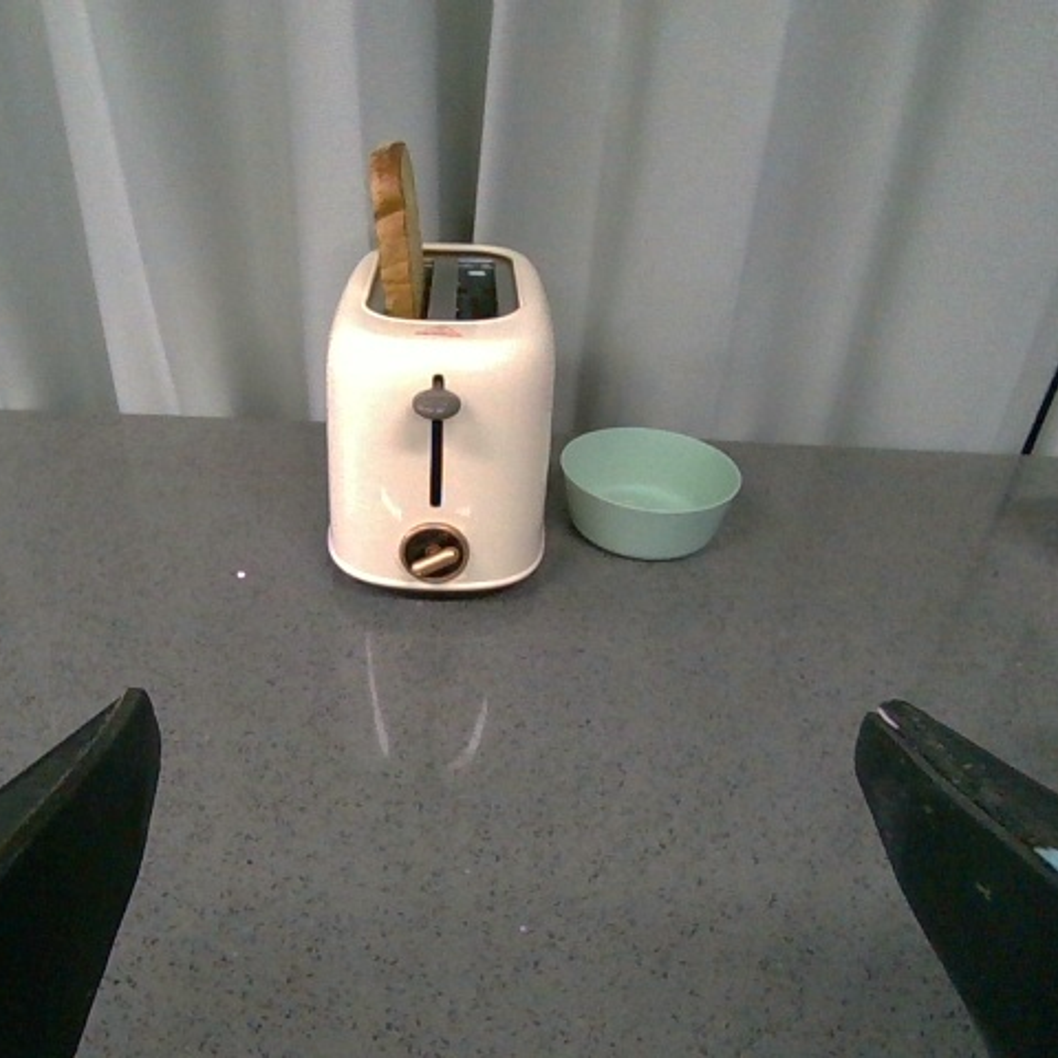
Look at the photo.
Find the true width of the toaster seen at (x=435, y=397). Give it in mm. 123
